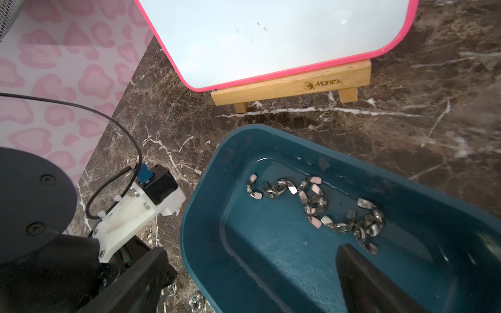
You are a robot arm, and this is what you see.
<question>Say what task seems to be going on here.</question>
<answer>Picking small metal parts from a bin</answer>
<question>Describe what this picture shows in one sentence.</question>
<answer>A wrist-mounted view looks down on a dark blue-teal bin holding small shiny metal pieces, on a brown marble-patterned surface beside a pink-edged whiteboard on a wooden stand.</answer>
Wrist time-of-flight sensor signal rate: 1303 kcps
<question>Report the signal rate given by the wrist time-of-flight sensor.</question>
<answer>The wrist time-of-flight sensor's signal rate is 1303 kcps.</answer>
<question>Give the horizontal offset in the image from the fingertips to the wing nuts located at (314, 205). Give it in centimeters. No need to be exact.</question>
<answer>right: 7</answer>
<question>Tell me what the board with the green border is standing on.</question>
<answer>The board's border is pink, not green, and it stands on a wooden stand.</answer>
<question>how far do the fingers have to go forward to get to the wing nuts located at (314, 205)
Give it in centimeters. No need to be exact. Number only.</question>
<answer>9</answer>
